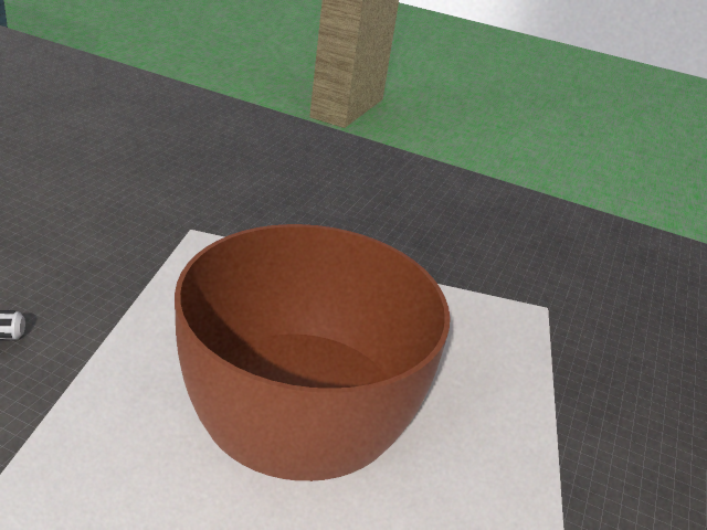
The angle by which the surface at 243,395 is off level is 88°.
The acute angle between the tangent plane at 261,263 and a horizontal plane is 86°.
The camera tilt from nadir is 57°.
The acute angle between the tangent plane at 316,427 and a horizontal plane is 86°.
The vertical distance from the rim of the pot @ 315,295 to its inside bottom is 3.6 inches.
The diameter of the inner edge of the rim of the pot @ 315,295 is 6.6 inches.
